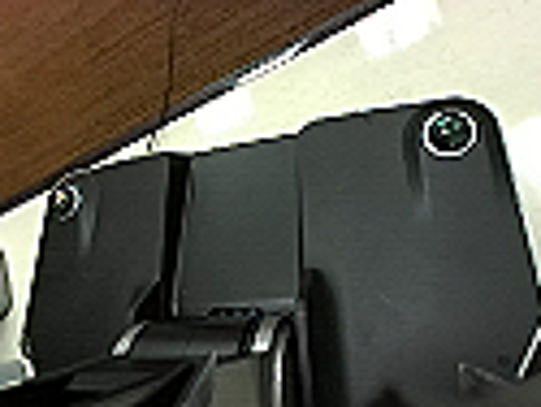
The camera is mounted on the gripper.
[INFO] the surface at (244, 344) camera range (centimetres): 36
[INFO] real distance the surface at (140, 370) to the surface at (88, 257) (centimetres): 30
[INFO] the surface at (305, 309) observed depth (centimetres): 38
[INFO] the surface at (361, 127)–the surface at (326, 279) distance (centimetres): 18
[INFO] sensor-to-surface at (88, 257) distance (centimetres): 57
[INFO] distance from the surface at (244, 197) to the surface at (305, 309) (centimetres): 21
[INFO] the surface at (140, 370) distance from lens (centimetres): 32
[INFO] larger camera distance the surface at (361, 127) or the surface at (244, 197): surface at (244, 197)
